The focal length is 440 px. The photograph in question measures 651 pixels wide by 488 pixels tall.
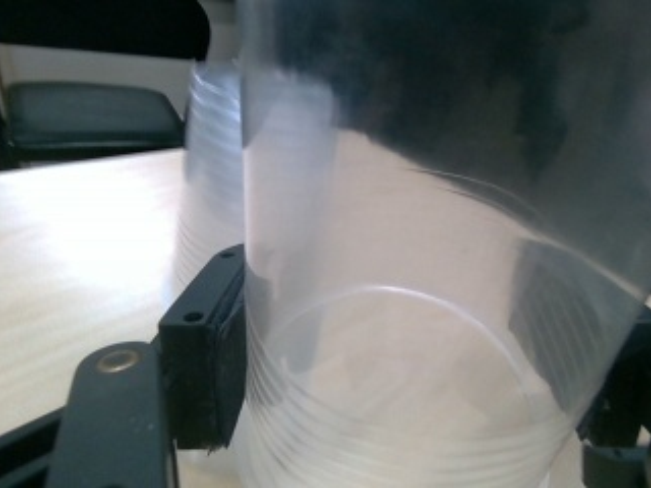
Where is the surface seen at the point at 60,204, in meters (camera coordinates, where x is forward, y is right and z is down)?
(0.386, -0.225, -0.034)

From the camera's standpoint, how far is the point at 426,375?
0.064 meters

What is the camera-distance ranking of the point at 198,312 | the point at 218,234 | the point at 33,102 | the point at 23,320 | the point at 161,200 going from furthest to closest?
the point at 33,102 → the point at 161,200 → the point at 23,320 → the point at 218,234 → the point at 198,312

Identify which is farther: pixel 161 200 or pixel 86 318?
pixel 161 200

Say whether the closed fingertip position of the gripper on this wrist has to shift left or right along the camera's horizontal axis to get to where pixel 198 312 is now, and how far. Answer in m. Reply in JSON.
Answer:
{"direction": "left", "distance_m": 0.037}

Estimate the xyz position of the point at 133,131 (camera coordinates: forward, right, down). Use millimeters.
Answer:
(1073, -456, -269)

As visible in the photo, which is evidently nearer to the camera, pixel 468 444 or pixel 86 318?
pixel 468 444

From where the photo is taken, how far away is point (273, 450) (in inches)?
3.21

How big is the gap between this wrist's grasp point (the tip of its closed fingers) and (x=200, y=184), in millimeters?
77

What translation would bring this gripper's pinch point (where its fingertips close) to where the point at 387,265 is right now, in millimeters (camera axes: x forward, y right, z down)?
(-54, -7, -5)

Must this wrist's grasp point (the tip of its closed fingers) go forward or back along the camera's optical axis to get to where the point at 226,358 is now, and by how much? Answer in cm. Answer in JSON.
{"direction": "back", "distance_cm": 3.6}

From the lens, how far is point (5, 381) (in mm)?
244

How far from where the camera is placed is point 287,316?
0.069 meters

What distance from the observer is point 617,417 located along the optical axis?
0.072 m

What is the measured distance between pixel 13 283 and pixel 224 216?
0.231 metres

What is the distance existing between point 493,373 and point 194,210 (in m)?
0.124

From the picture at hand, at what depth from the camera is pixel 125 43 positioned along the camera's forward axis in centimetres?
95.3

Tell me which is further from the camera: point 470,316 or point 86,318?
point 86,318

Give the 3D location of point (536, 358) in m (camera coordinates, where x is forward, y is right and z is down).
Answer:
(0.062, 0.031, 0.017)

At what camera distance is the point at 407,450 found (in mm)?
69

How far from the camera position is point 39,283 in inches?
12.06

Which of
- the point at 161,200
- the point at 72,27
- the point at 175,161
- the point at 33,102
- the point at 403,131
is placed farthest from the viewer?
the point at 33,102

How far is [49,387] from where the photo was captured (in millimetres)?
245

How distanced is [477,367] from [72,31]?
1077 millimetres

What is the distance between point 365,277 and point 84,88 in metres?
1.401

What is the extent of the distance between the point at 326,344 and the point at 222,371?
0.067 ft

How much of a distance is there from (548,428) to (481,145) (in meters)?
0.050
